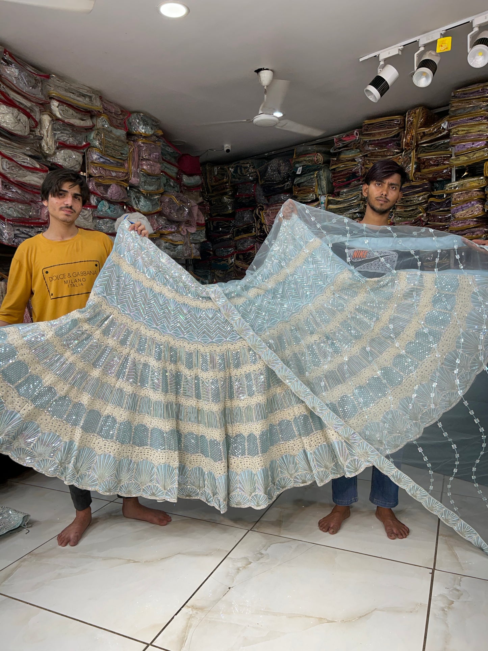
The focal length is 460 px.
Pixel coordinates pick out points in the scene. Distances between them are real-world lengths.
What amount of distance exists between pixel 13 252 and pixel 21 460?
6.41 ft

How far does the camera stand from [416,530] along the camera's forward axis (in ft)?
5.73

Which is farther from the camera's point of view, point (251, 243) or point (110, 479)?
point (251, 243)

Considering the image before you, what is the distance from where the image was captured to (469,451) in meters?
1.62

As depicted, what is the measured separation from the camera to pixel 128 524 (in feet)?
6.10

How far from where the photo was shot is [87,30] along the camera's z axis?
263 centimetres

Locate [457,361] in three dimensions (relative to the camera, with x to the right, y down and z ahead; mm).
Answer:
(755, 129, 1608)

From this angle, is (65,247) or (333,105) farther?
(333,105)

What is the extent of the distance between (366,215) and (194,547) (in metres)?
1.69

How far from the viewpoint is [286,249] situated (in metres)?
1.91

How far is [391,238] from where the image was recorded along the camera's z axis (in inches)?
71.7

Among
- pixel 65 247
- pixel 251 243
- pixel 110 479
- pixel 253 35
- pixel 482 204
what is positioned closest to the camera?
pixel 110 479

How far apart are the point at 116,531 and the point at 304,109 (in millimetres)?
3439

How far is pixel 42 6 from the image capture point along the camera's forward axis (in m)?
2.32

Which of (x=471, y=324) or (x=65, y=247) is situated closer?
(x=471, y=324)

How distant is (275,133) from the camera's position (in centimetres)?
433

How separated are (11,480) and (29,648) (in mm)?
1373

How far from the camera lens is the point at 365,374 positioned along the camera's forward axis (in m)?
1.66

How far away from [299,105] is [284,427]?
298cm

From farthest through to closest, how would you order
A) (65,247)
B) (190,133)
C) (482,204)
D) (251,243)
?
(251,243) → (190,133) → (482,204) → (65,247)

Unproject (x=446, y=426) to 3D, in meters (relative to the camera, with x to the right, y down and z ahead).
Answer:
(0.72, 0.36, 1.61)

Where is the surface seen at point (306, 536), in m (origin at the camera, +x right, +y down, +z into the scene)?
(0.24, 0.81, 1.74)

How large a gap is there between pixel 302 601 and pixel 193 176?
4063mm
